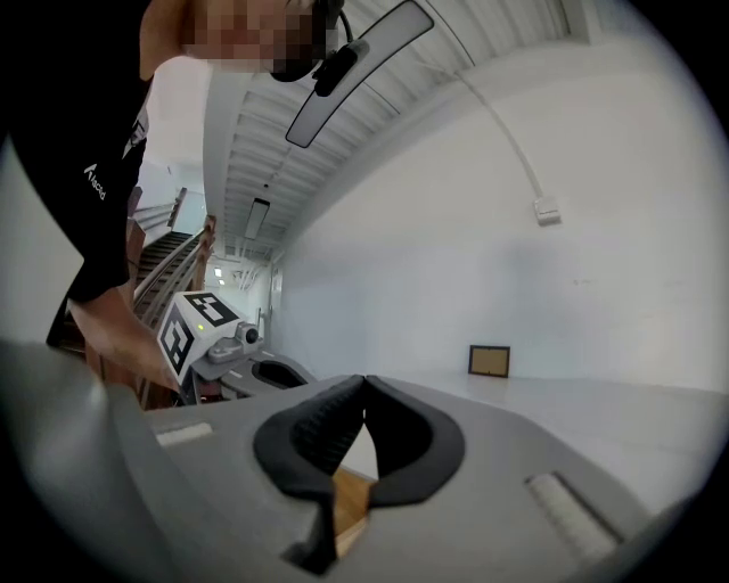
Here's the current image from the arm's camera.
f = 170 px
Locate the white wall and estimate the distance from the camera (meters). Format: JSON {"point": [455, 228], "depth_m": 0.7}
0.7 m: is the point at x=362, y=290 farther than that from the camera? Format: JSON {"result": true}
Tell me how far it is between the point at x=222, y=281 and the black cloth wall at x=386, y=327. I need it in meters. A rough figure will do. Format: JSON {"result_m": null}
